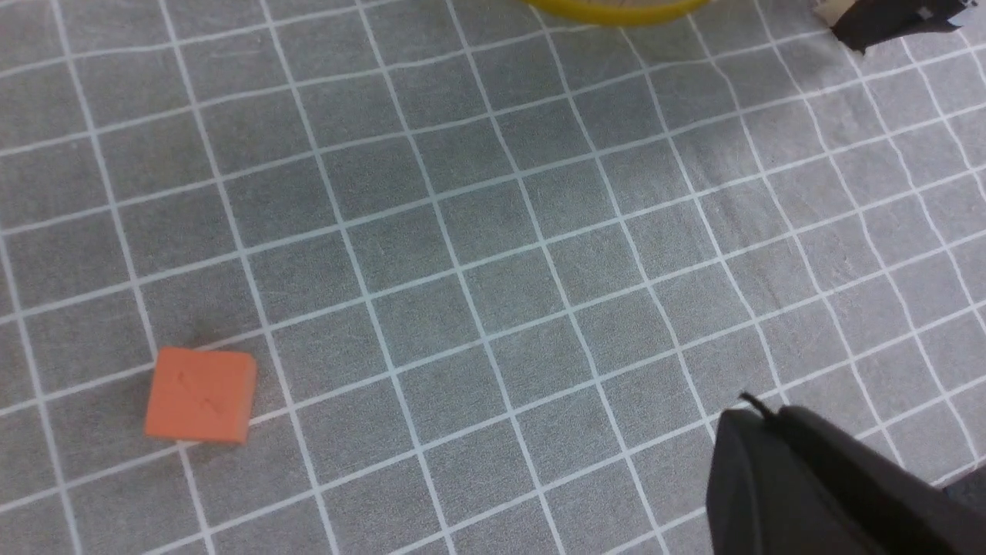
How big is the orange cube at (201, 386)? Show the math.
True size ≈ 3.5 cm
Opposite edges: (197, 440), (204, 351)
Size in the image = √((204 - 197)² + (440 - 351)²) = 89 px
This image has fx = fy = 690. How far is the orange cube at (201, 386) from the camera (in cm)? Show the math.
Distance = focal length · true size / size in the image = 690 · 3.5 / 89 = 27.1 cm
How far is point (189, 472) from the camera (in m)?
0.304
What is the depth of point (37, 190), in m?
0.321
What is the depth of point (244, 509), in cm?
30.5
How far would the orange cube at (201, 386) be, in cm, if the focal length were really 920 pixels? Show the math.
Distance = focal length · true size / size in the image = 920 · 3.5 / 89 = 36.2 cm
